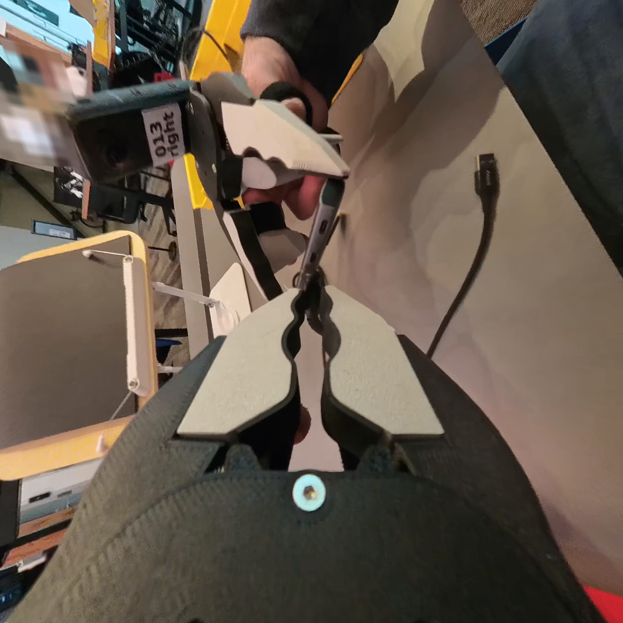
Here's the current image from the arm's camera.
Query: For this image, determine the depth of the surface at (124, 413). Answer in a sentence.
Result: Looking through the camera, the surface at (124, 413) is about 34.6 centimeters away.
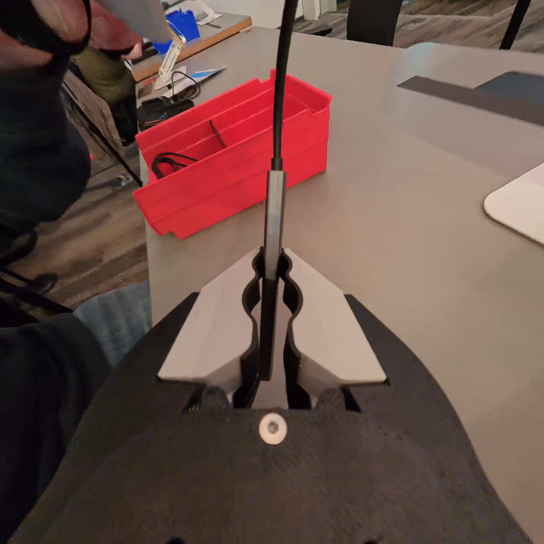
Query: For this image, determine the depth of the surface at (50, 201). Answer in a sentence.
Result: Looking through the camera, the surface at (50, 201) is about 28.6 centimeters away.
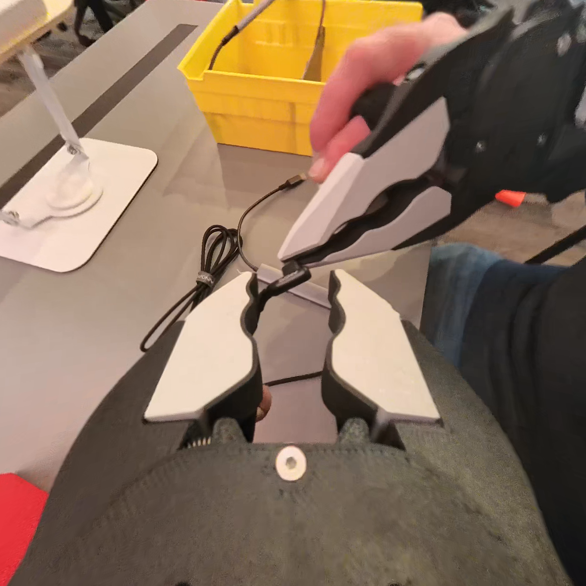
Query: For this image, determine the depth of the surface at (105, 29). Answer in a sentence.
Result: Looking through the camera, the surface at (105, 29) is about 179.0 centimeters away.
